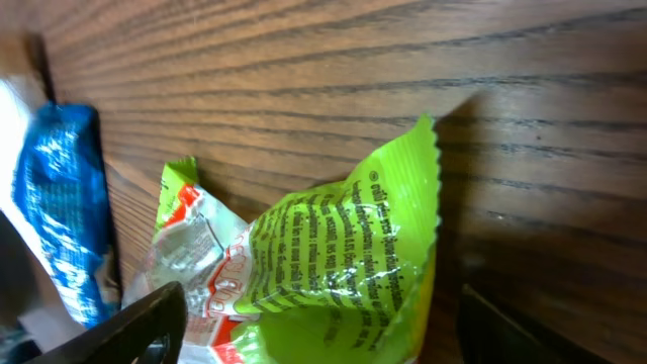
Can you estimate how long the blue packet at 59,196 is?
approx. 6.4 in
